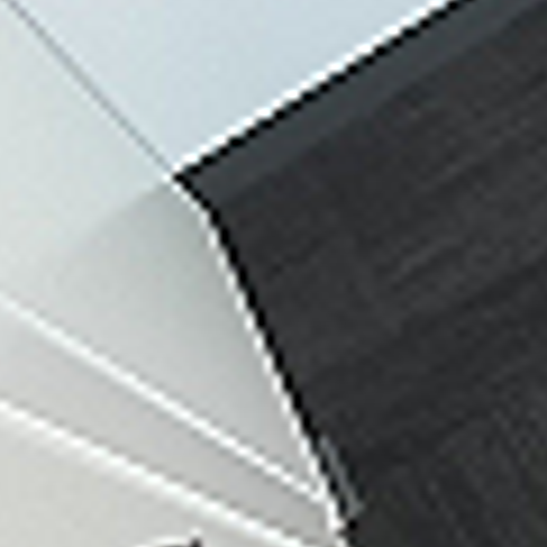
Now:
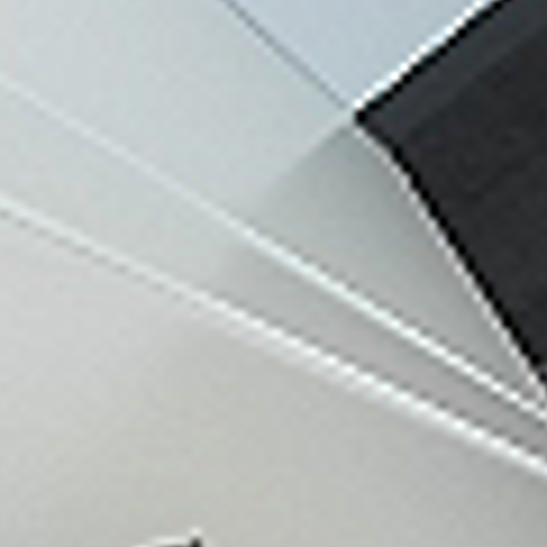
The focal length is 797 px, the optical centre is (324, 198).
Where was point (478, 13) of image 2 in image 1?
[304, 94]
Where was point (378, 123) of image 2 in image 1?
[197, 185]
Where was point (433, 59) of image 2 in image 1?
[257, 131]
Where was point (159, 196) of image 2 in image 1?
out of view
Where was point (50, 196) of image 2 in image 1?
out of view
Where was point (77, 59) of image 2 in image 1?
out of view
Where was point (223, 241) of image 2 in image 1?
out of view
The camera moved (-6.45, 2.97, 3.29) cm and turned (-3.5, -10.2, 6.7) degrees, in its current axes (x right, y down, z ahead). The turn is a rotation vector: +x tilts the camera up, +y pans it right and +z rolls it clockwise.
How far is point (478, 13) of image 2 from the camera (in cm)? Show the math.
In image 1: (304, 94)
Lens distortion: small
Without the rotation = (304, 94) rotated by (3.5, 10.2, -6.7) degrees = (432, 37)
Shift in x = 432 - 478 = -46 px
Pixels from centre = 432 - 324 = 108 px
Depth = (focal length * move right - pixels from centre * move ahead) / shift = (797 * (-6.45) - 108 * 3.29) / (-46) = (-5140.65 - 355.32) / (-46) = -5495.97 / (-46) = 119.5 cm
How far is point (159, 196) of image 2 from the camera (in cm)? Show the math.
In image 1: out of view, so can't triangulate
Depth by eye ≈ 44.8 cm
